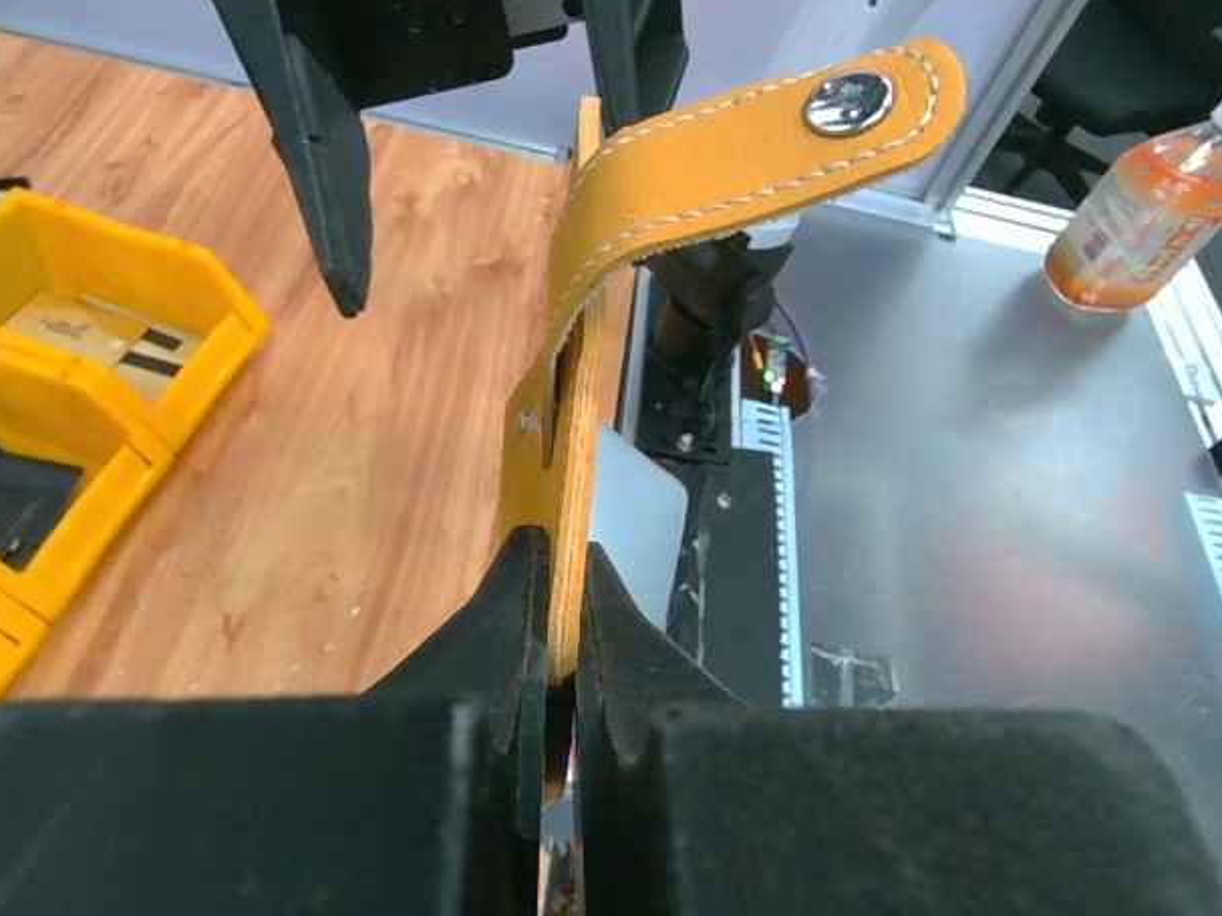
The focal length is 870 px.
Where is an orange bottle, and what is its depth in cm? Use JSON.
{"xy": [1160, 202], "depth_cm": 72.1}
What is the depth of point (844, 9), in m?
0.47
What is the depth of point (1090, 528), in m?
0.66
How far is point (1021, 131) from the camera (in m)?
2.42
